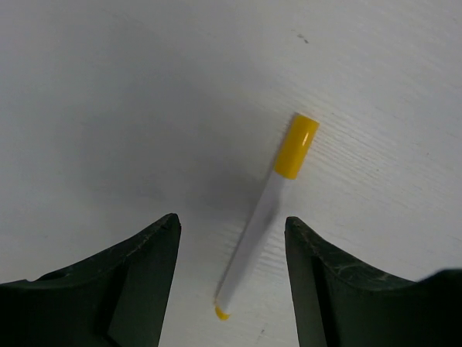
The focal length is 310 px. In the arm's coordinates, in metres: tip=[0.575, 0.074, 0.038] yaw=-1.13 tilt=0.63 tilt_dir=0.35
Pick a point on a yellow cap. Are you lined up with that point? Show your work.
Yellow cap: at (303, 128)
Going straight down, the gripper lands at: (230, 213)
Offset right in the picture ≈ 0.036 m
Offset up in the picture ≈ 0.045 m
Picture right, in the arm's axes = (cos(yaw), sin(yaw)) = (cos(-1.13), sin(-1.13)) = (0.427, -0.904)
Picture up, in the arm's axes = (-sin(yaw), cos(yaw)) = (0.904, 0.427)
Move = offset right × picture right + offset up × picture up = 0.036 × (0.427, -0.904) + 0.045 × (0.904, 0.427) = (0.056, -0.013) m
New position = tip + move = (0.575, 0.074) + (0.056, -0.013) = (0.631, 0.061) m
Length of the move = √(0.056² + (-0.013)²) = 0.057 m
Lined up (within 0.02 m)? 0.057 ≥ 0.02, so no
